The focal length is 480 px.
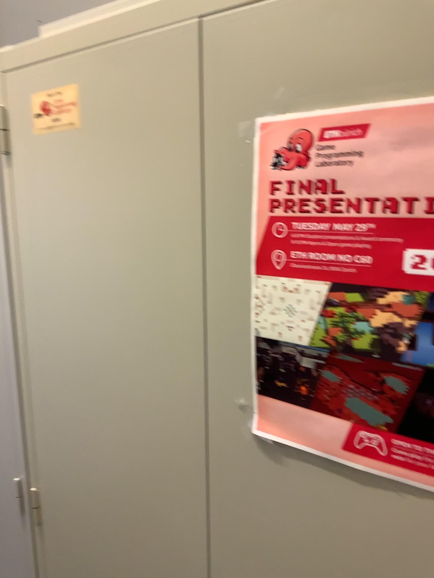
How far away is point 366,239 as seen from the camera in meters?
0.53

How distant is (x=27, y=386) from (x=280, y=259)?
0.69 metres

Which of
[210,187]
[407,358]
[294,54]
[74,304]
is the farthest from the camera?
[74,304]

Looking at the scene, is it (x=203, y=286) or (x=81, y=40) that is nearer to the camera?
(x=203, y=286)

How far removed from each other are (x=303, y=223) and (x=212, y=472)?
411mm

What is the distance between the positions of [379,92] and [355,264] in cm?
18

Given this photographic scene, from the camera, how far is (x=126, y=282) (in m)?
0.79

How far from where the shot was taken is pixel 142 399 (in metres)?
0.81

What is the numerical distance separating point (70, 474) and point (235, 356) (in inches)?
20.7

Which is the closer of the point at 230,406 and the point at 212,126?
the point at 212,126

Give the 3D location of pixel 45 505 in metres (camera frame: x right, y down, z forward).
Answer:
(-0.37, 0.49, 1.05)

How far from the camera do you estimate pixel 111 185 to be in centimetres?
77

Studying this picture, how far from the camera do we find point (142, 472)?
0.84m

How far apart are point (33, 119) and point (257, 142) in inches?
18.8

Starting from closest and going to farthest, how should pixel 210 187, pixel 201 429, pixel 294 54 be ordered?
pixel 294 54
pixel 210 187
pixel 201 429

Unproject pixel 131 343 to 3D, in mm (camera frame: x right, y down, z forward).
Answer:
(-142, 101, 804)

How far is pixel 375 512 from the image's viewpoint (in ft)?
1.92

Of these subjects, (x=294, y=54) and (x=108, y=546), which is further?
(x=108, y=546)

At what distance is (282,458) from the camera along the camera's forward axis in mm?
654

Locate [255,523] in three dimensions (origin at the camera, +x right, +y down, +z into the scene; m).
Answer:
(0.06, 0.35, 0.70)

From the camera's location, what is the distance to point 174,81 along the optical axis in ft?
2.18

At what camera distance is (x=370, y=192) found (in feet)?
1.71

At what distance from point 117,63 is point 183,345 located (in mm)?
440
